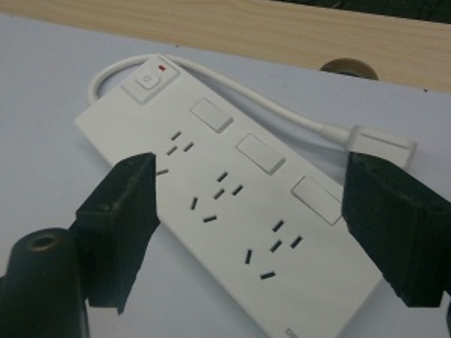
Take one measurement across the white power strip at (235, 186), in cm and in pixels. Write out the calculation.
True size ≈ 20.6 cm
Opposite edges: (131, 75), (353, 313)
Size in pixels = √((353 − 131)² + (313 − 75)²) = 325 px
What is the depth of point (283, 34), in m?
0.305
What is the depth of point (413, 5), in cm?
105.5
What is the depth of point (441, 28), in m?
0.282
